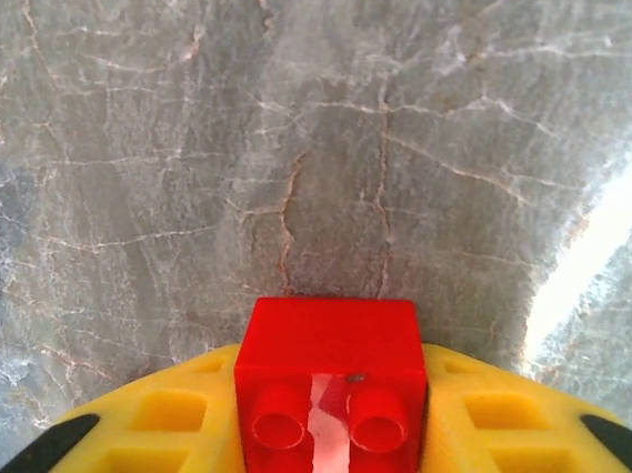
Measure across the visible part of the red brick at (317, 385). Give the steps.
Real size: about 3.1 cm
Opposite edges: (236, 385), (425, 385)
Size in pixels = 425 - 236 = 189 px
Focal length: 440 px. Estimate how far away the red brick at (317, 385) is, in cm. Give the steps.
Depth = focal length * real size / size in pixels = 440 * 3.1 / 189 = 7.2 cm
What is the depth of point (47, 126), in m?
0.086
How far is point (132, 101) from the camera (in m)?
0.080
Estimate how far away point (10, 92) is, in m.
0.085
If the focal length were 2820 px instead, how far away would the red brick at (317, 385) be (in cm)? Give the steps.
Depth = focal length * real size / size in pixels = 2820 * 3.1 / 189 = 46.3 cm
